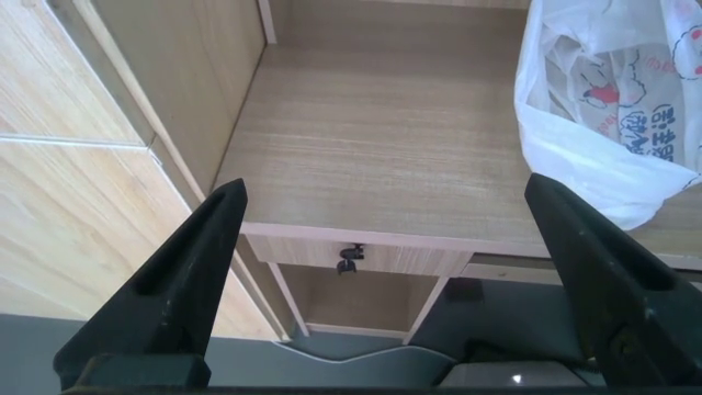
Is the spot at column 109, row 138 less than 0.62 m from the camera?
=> Yes
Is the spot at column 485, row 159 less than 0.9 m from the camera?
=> Yes
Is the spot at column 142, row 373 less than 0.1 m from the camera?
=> Yes
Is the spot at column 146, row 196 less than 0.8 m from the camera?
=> Yes
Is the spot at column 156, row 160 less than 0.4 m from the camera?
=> Yes
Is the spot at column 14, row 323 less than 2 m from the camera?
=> Yes
